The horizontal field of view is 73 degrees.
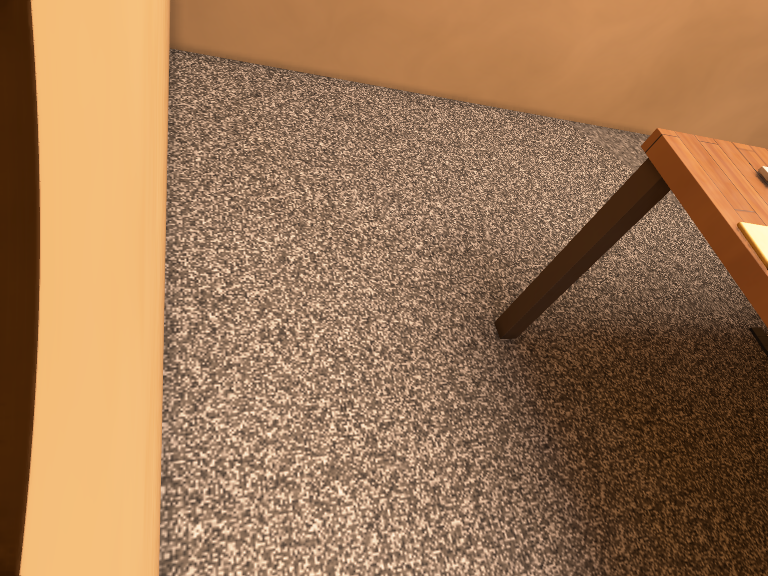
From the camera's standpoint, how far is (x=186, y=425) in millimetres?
1137

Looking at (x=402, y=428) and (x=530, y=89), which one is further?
(x=530, y=89)

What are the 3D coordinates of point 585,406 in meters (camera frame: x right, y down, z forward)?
(0.602, 0.354, 1.547)

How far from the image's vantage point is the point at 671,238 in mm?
2264

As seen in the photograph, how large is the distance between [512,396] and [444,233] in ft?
1.99

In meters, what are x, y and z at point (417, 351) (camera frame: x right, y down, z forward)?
(0.094, 0.179, 1.459)

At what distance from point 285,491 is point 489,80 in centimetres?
191.3

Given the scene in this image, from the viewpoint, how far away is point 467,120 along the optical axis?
2270 millimetres

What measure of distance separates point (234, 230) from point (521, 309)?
85.9 cm

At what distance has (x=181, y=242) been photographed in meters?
1.41

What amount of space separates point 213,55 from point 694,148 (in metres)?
1.65

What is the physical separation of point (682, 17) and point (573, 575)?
225.8 cm

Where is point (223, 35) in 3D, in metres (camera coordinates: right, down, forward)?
(-0.582, -0.916, 1.877)

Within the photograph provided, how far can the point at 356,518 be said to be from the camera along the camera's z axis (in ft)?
3.75

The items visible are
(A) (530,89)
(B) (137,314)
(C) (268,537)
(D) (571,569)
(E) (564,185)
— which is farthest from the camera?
(A) (530,89)

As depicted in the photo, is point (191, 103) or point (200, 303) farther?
point (191, 103)

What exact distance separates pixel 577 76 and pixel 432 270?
1366mm

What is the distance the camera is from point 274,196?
5.325 feet

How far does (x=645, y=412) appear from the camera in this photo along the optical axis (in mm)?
1614

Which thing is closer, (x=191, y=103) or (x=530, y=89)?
(x=191, y=103)

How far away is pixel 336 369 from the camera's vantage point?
4.399 feet

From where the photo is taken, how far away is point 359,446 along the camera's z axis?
1.24 meters

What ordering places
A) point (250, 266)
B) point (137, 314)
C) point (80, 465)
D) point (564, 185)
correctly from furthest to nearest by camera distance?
point (564, 185) → point (250, 266) → point (137, 314) → point (80, 465)
